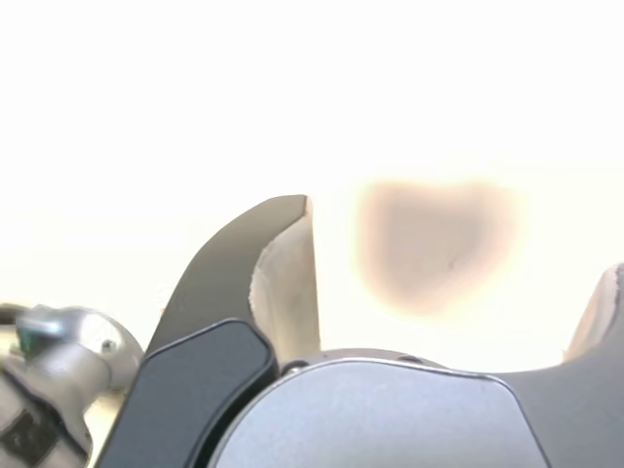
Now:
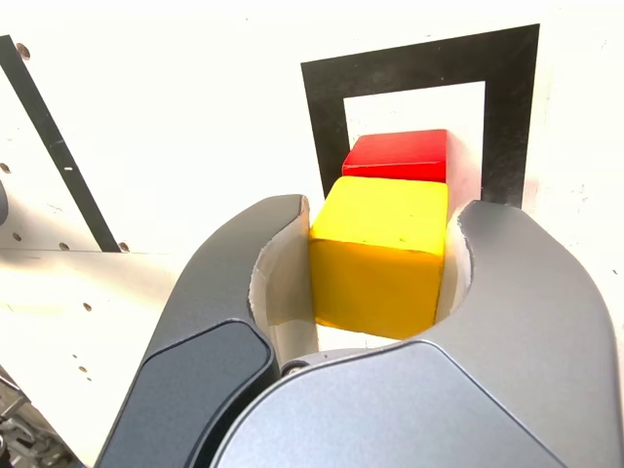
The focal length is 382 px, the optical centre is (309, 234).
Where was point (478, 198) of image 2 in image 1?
out of view
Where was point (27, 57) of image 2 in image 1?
hidden
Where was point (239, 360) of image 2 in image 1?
on the gripper
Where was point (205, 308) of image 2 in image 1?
on the gripper
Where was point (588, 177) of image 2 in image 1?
out of view
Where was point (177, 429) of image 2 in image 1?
on the gripper
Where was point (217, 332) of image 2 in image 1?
on the gripper
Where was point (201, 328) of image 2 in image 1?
on the gripper
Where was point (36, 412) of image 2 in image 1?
out of view
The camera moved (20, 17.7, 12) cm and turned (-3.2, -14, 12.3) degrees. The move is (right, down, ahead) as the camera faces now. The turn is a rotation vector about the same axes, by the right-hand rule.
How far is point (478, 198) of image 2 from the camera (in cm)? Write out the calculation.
In image 1: out of view, so can't triangulate
Depth ~ 18.5 cm
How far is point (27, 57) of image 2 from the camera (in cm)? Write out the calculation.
In image 1: hidden, so can't triangulate
Depth ~ 22.1 cm
